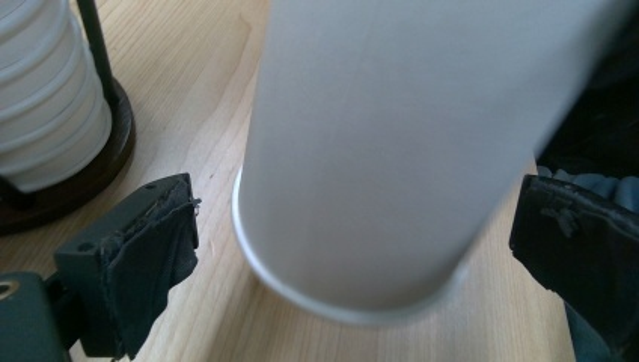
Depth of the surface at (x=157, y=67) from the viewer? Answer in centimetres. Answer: Depth: 20.8 centimetres.
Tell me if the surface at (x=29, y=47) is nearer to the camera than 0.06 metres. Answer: nope
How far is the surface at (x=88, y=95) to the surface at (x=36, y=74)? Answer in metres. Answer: Around 0.029 metres.
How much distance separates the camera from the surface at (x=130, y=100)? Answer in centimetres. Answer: The depth is 19.0 centimetres.
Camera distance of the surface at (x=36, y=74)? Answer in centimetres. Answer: It's 11.1 centimetres away.
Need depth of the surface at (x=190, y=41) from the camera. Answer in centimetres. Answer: The surface at (x=190, y=41) sits about 22.7 centimetres away.
